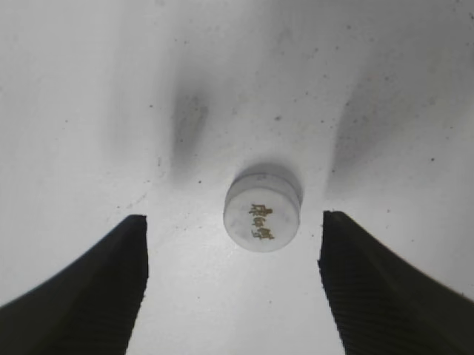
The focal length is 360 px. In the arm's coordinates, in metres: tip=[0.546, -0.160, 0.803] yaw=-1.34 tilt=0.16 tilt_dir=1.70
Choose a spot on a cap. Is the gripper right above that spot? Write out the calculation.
Cap: at (263, 211)
Going straight down, the gripper lands at: (241, 215)
Offset right in the picture: about 0.009 m
Offset up in the picture: about 0.002 m
Picture right, in the arm's axes = (cos(yaw), sin(yaw)) = (cos(-1.34), sin(-1.34)) = (0.229, -0.973)
Picture up, in the arm's axes = (-sin(yaw), cos(yaw)) = (0.973, 0.229)
Move = offset right * picture right + offset up * picture up = 0.009 * (0.229, -0.973) + 0.002 * (0.973, 0.229) = (0.004, -0.008) m
Target = tip + move = (0.546, -0.160) + (0.004, -0.008) = (0.550, -0.168) m
Length of the move = sqrt(0.004^2 + (-0.008)^2) = 0.009 m
Lined up (within 0.02 m)? 0.009 < 0.02, so yes
